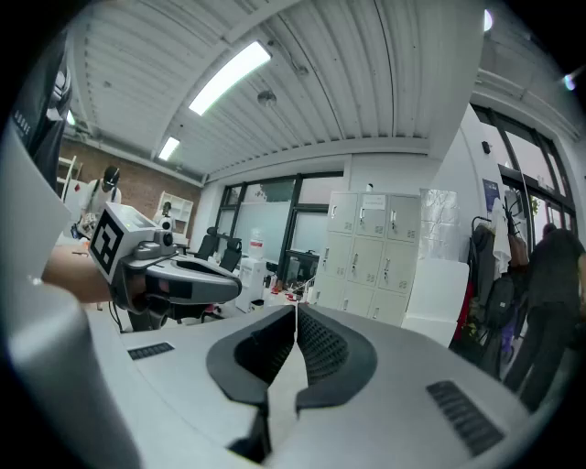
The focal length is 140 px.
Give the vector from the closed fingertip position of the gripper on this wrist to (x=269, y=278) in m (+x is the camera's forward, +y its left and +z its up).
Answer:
(2.221, 0.443, -0.714)

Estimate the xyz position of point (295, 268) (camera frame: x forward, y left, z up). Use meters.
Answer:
(2.455, 0.004, -0.630)

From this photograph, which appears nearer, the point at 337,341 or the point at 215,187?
the point at 337,341

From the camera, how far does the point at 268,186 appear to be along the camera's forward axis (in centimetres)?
311.1

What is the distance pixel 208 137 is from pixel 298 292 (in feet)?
11.350

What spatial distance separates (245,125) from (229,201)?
2.468 meters

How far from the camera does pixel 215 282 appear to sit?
0.131 metres

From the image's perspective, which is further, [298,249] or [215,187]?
[215,187]

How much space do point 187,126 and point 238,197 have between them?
206.2 centimetres

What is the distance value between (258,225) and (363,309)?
2.562m

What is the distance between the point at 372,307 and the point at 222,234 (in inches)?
156.89

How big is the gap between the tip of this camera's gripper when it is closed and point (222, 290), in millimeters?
78

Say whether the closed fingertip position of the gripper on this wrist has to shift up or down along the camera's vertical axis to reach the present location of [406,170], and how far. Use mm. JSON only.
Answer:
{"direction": "up", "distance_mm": 907}

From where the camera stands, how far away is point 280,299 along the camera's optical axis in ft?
6.021

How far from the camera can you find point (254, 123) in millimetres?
1814

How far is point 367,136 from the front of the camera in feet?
5.528

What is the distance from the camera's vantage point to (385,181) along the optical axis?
162.6 cm

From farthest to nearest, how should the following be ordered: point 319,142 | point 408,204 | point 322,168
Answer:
point 322,168 → point 319,142 → point 408,204

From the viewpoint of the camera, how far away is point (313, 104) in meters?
1.358

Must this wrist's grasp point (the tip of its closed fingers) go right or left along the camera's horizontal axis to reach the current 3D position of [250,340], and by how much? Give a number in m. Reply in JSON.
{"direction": "left", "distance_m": 0.017}

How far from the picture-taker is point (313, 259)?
87.92 inches

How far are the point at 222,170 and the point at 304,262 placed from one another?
3520 mm

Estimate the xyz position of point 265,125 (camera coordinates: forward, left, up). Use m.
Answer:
(1.842, 0.482, 1.727)

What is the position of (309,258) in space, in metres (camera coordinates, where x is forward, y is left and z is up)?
(2.276, -0.240, -0.414)

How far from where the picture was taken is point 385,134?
4.954 ft

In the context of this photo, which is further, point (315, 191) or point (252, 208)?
point (252, 208)

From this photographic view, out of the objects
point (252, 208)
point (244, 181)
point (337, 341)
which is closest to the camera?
point (337, 341)
